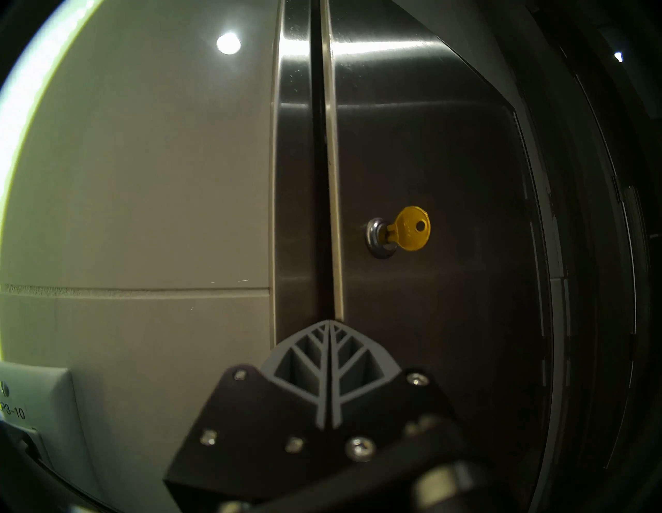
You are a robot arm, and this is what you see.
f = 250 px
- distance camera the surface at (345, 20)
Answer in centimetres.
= 16.2
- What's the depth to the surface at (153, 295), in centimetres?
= 9.6
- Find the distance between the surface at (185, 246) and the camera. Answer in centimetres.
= 10.4
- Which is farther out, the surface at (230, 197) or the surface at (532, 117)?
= surface at (532, 117)
